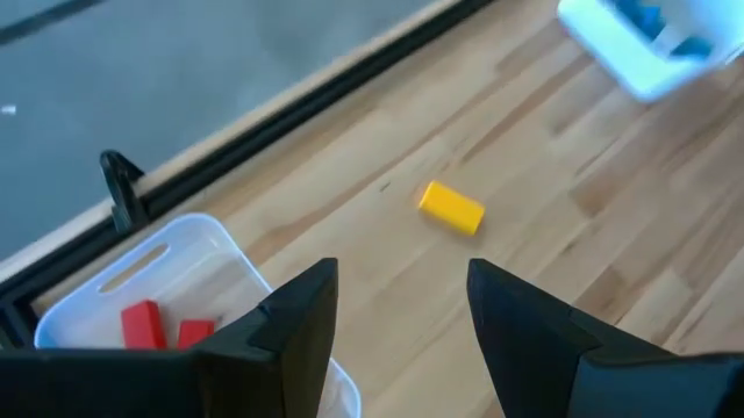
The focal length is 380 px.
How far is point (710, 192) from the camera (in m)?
0.436
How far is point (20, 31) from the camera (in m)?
1.361
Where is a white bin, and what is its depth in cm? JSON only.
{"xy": [187, 271], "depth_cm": 34.4}
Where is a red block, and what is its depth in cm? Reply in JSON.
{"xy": [141, 315], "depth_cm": 30.8}
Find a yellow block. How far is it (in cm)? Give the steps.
Location: (443, 203)
Endpoints: (424, 194), (479, 222)
Size in pixels = √((479 - 424)² + (222 - 194)²) = 62 px
True size ≈ 6.1 cm
Depth = focal length × true size / size in pixels = 380 × 6.1 / 62 = 37.4 cm
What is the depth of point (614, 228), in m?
0.408
